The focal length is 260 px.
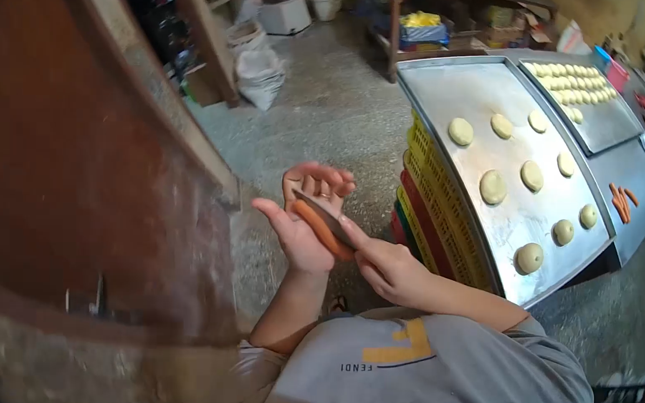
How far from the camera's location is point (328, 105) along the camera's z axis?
1.924 meters

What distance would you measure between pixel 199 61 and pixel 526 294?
2624mm

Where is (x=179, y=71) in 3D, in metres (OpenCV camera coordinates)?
(-1.455, -1.277, 2.045)

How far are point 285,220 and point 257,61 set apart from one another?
2131mm

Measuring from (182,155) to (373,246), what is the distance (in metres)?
1.086

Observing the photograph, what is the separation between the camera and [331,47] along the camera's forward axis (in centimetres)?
214.7

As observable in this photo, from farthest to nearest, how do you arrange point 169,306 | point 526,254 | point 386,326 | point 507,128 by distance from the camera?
point 169,306, point 507,128, point 526,254, point 386,326

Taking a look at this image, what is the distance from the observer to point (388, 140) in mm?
1699

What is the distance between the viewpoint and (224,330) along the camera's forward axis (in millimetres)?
1093

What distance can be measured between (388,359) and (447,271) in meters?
0.601

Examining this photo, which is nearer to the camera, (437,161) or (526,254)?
(526,254)

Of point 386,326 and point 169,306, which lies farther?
point 169,306

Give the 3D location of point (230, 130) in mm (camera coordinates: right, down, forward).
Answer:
(-774, -580, 1995)

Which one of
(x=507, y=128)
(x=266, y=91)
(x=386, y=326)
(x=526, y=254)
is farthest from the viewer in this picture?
(x=266, y=91)

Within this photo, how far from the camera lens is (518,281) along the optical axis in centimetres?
37.2

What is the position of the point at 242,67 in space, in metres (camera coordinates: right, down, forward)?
(-0.667, -1.087, 1.835)

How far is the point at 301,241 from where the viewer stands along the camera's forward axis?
258 millimetres

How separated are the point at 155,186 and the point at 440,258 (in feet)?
3.468

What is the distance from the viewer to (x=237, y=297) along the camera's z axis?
1.396 m

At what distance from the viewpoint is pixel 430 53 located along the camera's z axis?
1.998 meters

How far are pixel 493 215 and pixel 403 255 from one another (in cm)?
31.1

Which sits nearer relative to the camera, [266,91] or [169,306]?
[169,306]

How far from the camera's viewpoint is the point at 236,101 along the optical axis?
6.669ft
